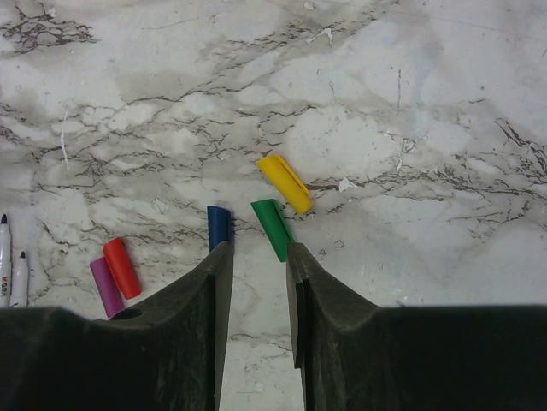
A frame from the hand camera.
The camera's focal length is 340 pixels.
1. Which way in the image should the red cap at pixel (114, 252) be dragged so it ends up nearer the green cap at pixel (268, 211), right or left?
right
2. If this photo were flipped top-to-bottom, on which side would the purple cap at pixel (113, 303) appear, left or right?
left
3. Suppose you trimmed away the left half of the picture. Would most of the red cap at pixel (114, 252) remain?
no
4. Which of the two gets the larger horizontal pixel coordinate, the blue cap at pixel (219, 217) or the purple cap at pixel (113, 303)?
the blue cap
